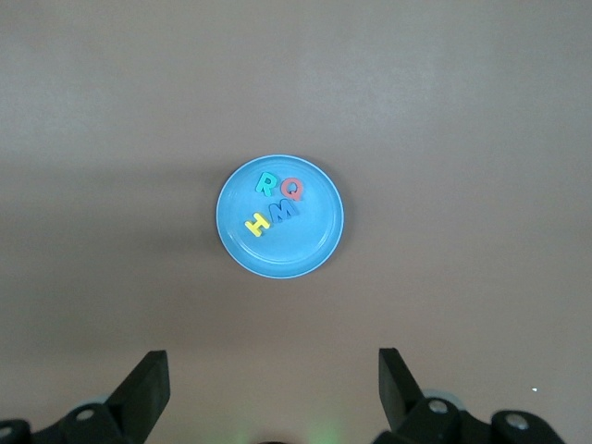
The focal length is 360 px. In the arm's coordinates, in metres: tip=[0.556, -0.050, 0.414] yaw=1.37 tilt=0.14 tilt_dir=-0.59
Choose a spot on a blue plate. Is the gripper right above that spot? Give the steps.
Blue plate: pixel (284, 240)
Spot straight below the gripper: (302, 196)
Error right in the image ≈ -0.030 m
Error up in the image ≈ -0.072 m
Image right, in the arm's axes = (cos(yaw), sin(yaw)) = (cos(1.37), sin(1.37)) = (0.199, 0.980)
Image up, in the arm's axes = (-sin(yaw), cos(yaw)) = (-0.980, 0.199)
Move = error right · image right + error up · image up = -0.030 · (0.199, 0.980) + (-0.072) · (-0.980, 0.199) = (0.065, -0.044) m
Target = tip + move = (0.556, -0.050) + (0.065, -0.044) = (0.621, -0.094) m
Distance to move = √(0.065² + (-0.044)²) = 0.078 m
Lined up (within 0.02 m)? 0.078 ≥ 0.02, so no
